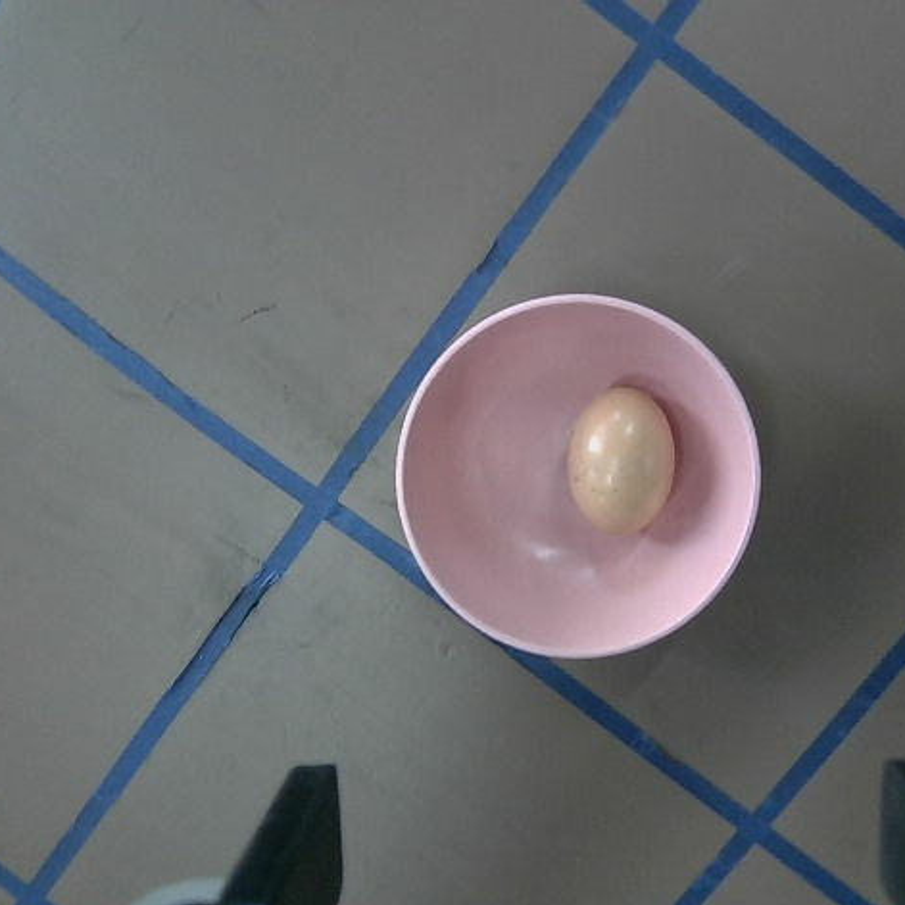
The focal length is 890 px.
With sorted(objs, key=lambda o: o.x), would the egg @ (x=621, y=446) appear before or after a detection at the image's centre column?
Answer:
after
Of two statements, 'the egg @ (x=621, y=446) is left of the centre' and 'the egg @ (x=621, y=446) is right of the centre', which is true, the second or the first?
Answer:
the second
